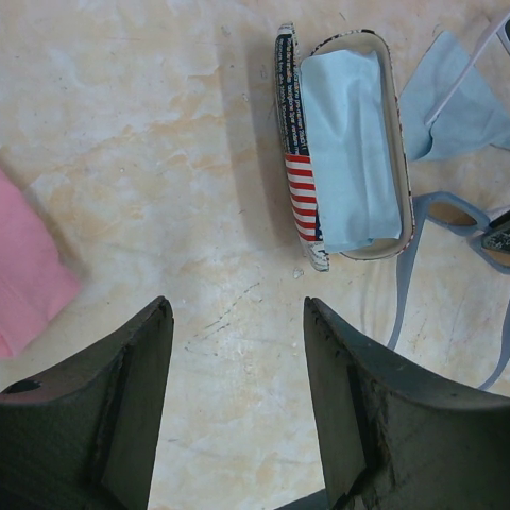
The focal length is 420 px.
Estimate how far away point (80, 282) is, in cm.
22.6
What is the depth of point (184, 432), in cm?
26.7
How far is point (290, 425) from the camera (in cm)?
29.8
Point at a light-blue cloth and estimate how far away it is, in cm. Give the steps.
Location: (475, 121)
Edge pixels: (449, 32), (465, 153)
Span in pixels = √((465 − 449)² + (153 − 32)²) = 122 px
True span ≈ 11.1 cm
Depth = focal length × true span ÷ span in pixels = 420 × 11.1 ÷ 122 = 38.2 cm
